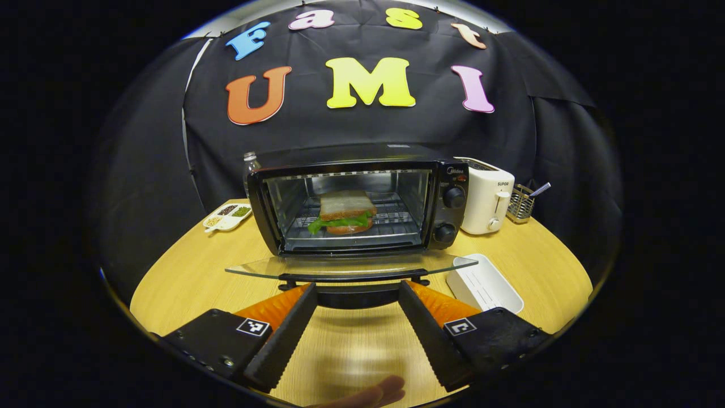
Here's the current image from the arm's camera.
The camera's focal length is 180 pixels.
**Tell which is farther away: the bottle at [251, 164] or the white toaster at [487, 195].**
The bottle

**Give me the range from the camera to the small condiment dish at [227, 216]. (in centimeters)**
~43.5 cm

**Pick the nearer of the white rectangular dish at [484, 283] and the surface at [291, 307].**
The surface at [291, 307]

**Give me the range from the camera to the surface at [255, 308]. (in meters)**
~0.086 m

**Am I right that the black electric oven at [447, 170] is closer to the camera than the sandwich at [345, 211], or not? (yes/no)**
Yes

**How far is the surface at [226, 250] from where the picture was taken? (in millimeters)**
~326 mm

